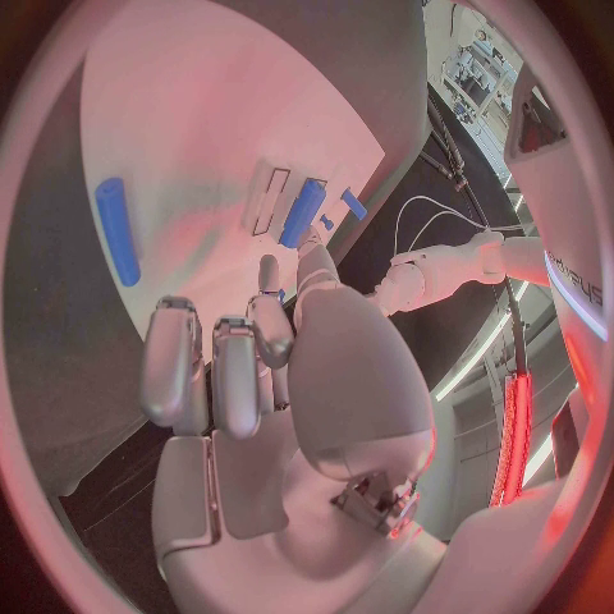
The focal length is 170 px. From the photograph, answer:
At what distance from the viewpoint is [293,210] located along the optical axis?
15.9 cm

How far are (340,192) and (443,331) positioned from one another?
102.0 cm

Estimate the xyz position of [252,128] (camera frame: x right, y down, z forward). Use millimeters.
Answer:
(-30, -90, 84)

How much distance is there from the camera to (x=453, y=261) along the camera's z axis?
304 millimetres

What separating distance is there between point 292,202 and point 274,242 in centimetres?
6.7

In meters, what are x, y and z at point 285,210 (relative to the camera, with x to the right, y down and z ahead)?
(-0.015, -0.075, 0.157)

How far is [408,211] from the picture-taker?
1.998 ft

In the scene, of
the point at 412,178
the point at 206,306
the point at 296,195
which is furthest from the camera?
the point at 412,178

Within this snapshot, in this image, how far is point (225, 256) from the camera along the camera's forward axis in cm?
15.9

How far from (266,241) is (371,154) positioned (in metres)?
0.213

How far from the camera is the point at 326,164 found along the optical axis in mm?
170

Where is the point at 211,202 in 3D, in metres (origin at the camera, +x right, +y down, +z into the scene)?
(-0.062, -0.058, 0.103)

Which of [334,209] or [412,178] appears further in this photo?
[412,178]

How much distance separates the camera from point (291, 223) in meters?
0.167

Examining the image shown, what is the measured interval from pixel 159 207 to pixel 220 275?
101mm

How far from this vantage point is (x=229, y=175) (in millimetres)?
99

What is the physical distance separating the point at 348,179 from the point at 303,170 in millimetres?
120

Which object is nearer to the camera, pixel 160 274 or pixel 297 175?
pixel 160 274

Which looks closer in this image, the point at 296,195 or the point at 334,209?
the point at 296,195

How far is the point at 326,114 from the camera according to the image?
114 millimetres

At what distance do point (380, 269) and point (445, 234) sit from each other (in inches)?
13.14

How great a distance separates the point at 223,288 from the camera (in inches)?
7.60

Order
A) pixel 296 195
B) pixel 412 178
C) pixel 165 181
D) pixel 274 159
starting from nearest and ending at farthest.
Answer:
1. pixel 165 181
2. pixel 274 159
3. pixel 296 195
4. pixel 412 178
